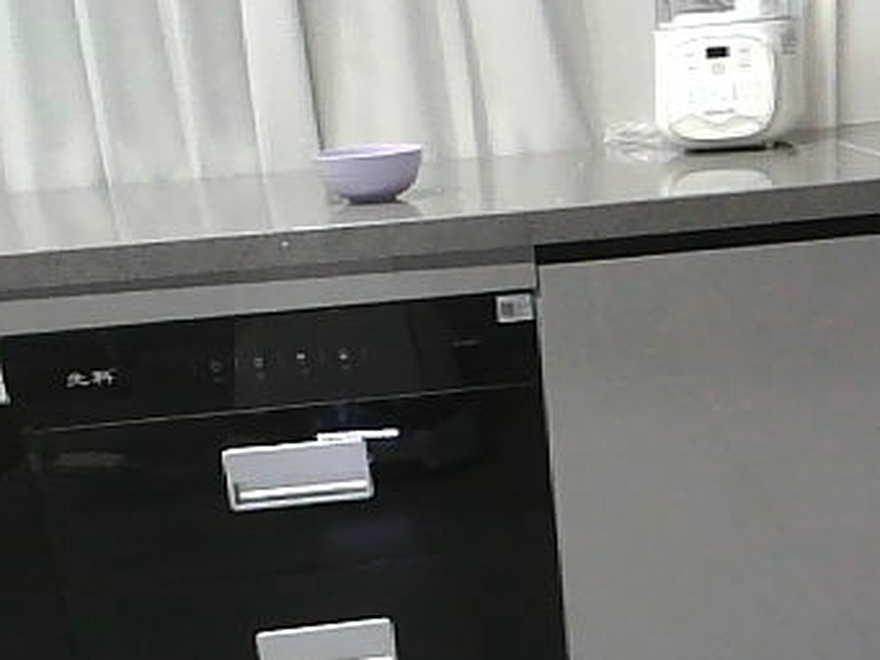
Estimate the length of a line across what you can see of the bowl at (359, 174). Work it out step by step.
Physical size ≈ 11.3 cm
Opposite edges: (318, 174), (416, 174)
Apparent size = 416 − 318 = 98 px
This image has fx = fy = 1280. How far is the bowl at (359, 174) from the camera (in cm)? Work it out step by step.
Depth = focal length × physical size / apparent size = 1280 × 11.3 / 98 = 147.6 cm
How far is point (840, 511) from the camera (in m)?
1.57
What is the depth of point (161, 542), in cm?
150.1
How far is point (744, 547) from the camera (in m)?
1.58
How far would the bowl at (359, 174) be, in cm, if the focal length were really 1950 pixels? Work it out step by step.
Depth = focal length × physical size / apparent size = 1950 × 11.3 / 98 = 224.8 cm
